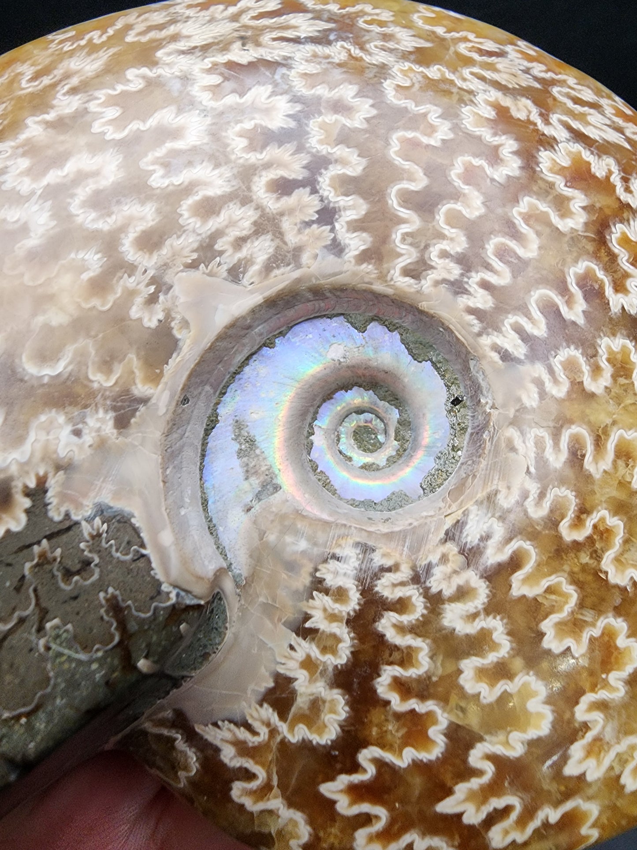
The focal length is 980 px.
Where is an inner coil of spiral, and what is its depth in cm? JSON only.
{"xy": [326, 415], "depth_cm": 14.5}
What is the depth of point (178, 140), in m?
0.14
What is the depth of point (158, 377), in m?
0.14
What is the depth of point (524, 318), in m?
0.14
